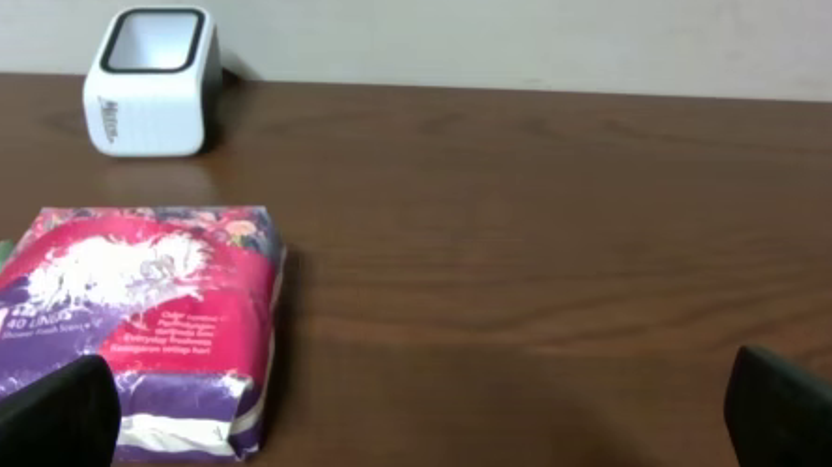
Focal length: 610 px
Q1. If the white barcode scanner were pushed to the right in the image, would it end up nearer the photo's centre?
A1. Yes

Q2. To get the white barcode scanner out of the picture by the longest sideways route, do I slide it left or right?
A2. Right

